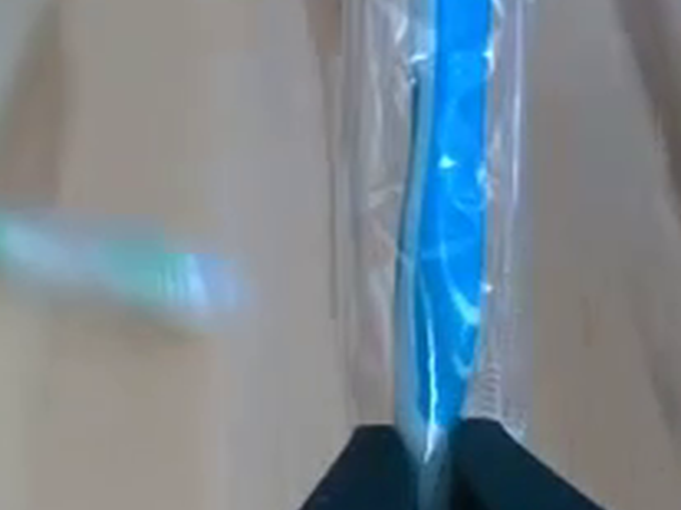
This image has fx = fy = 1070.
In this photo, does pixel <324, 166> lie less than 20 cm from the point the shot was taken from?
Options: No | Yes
No
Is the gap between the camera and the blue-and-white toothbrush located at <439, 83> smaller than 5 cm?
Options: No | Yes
No
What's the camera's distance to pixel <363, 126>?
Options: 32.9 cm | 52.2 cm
32.9 cm
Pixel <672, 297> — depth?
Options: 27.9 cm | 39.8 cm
27.9 cm
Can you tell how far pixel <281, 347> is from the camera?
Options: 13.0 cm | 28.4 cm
28.4 cm
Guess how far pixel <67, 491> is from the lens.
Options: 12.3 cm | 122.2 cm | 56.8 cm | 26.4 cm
26.4 cm
